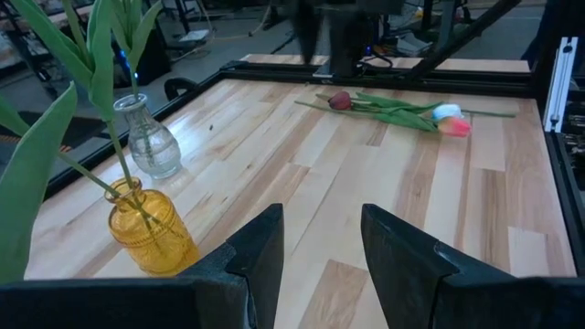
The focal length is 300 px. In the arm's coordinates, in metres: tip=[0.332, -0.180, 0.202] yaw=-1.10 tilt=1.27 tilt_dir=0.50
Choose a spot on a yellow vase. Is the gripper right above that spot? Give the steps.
Yellow vase: pixel (155, 238)
Where the gripper would land: below the image
Error right in the image ≈ -0.167 m
Error up in the image ≈ 0.119 m
Image right, in the arm's axes = (cos(yaw), sin(yaw)) = (cos(-1.10), sin(-1.10)) = (0.454, -0.891)
Image up, in the arm's axes = (-sin(yaw), cos(yaw)) = (0.891, 0.454)
Move = error right · image right + error up · image up = -0.167 · (0.454, -0.891) + 0.119 · (0.891, 0.454) = (0.030, 0.203) m
Target = tip + move = (0.332, -0.180) + (0.030, 0.203) = (0.362, 0.023) m
Length of the move = √(0.030² + 0.203²) = 0.205 m
Lined up (within 0.02 m)? 0.205 ≥ 0.02, so no
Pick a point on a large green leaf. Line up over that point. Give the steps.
Large green leaf: pixel (27, 173)
Where the gripper would land: below the image
Error right in the image ≈ -0.110 m
Error up in the image ≈ 0.012 m
Image right, in the arm's axes = (cos(yaw), sin(yaw)) = (cos(-1.10), sin(-1.10)) = (0.454, -0.891)
Image up, in the arm's axes = (-sin(yaw), cos(yaw)) = (0.891, 0.454)
Move = error right · image right + error up · image up = -0.110 · (0.454, -0.891) + 0.012 · (0.891, 0.454) = (-0.039, 0.103) m
Target = tip + move = (0.332, -0.180) + (-0.039, 0.103) = (0.293, -0.077) m
Length of the move = √((-0.039)² + 0.103²) = 0.110 m
Lined up already (within 0.02 m)? 0.110 ≥ 0.02, so no
